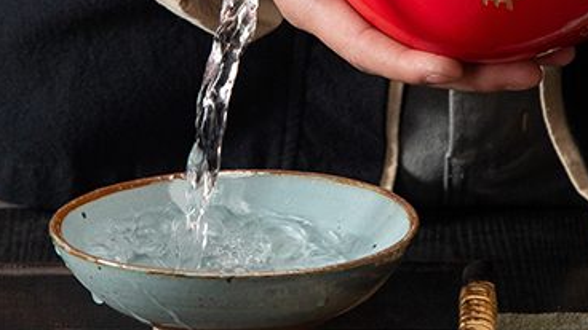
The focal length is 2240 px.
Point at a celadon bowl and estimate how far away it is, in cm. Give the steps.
Position in the image: (237, 311)
Opposite edges: (96, 298), (397, 267)
Span in pixels = sqrt((397 - 96)^2 + (298 - 267)^2) = 303 px
Real span ≈ 11.6 cm
Depth = focal length * real span / span in pixels = 2240 * 11.6 / 303 = 85.8 cm
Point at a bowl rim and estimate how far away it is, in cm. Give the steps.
Position in the image: (227, 273)
Opposite edges: (48, 231), (419, 225)
Span in pixels = sqrt((419 - 48)^2 + (231 - 225)^2) = 371 px
Real span ≈ 14.4 cm
Depth = focal length * real span / span in pixels = 2240 * 14.4 / 371 = 86.9 cm
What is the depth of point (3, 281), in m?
0.96
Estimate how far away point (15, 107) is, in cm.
115.6
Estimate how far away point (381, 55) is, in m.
0.90
